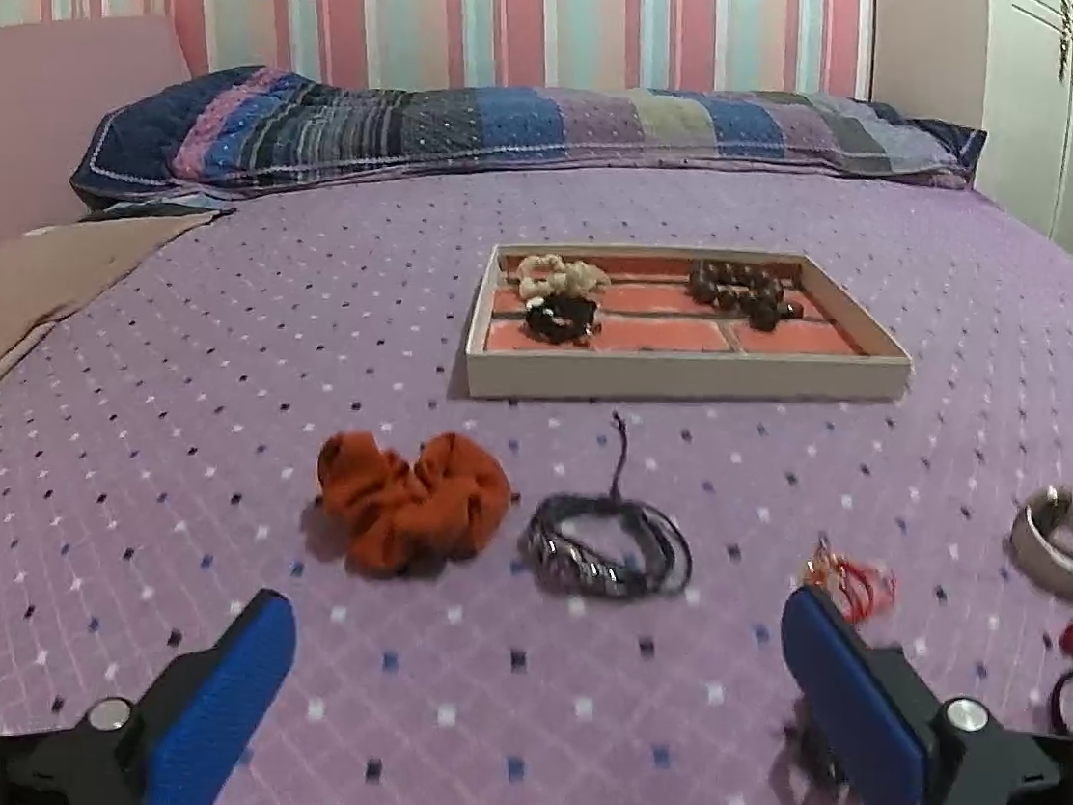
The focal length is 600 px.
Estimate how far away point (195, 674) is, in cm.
7.7
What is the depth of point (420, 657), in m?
0.233
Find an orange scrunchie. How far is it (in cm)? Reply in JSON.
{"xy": [439, 507], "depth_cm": 26.2}
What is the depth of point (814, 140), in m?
1.156
